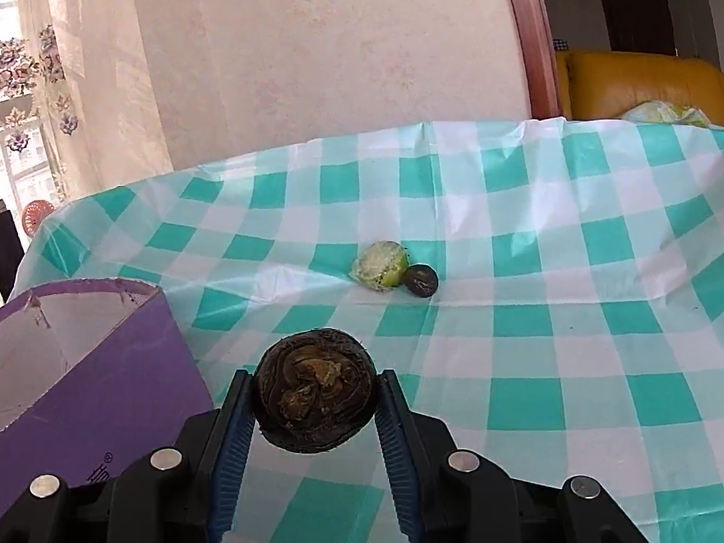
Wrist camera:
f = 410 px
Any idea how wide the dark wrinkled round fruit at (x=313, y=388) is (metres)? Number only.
0.03
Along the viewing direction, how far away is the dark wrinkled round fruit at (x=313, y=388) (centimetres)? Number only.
11
